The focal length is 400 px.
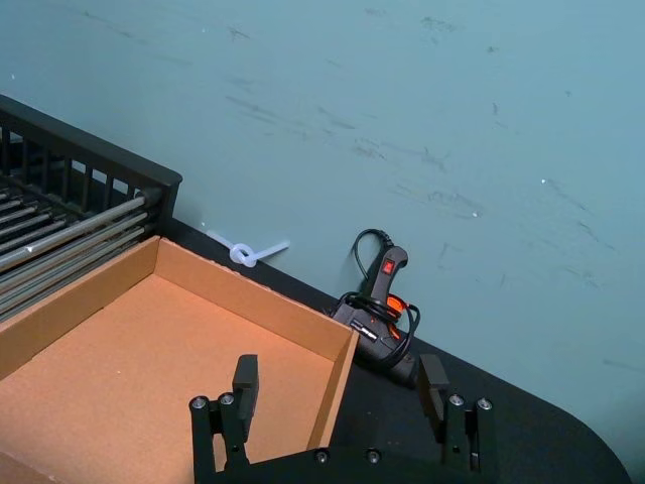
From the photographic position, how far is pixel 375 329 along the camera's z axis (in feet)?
1.178

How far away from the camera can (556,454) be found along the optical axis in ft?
1.168

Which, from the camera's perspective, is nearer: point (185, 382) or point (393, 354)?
point (185, 382)

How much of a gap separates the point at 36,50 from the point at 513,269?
572mm

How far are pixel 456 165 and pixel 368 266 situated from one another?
0.135 m

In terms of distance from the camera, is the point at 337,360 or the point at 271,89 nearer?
the point at 337,360

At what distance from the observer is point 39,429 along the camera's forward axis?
0.739 feet

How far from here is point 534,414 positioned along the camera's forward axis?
0.394 metres

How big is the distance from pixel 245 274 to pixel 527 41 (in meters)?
0.333

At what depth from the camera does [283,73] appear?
37.6 cm

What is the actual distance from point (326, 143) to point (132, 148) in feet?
0.771

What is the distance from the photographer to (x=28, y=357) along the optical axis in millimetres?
256

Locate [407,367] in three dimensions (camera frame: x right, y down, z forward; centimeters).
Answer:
(7.4, 10.6, 35.2)

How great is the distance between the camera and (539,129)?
32.9 cm

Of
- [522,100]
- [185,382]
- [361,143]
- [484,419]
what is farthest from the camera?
[361,143]

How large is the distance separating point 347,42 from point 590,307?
330 mm

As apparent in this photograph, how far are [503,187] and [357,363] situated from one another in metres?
0.208

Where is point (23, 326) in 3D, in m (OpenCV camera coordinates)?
(-0.184, 0.048, 0.241)

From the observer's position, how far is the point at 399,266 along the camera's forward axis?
0.381 meters

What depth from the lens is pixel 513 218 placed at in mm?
360

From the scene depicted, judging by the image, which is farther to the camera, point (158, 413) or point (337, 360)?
point (337, 360)

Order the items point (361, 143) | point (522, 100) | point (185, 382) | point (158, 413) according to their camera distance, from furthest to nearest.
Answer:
point (361, 143) > point (522, 100) > point (185, 382) > point (158, 413)

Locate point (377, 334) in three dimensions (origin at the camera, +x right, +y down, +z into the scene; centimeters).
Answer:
(4.7, 7.8, 35.8)
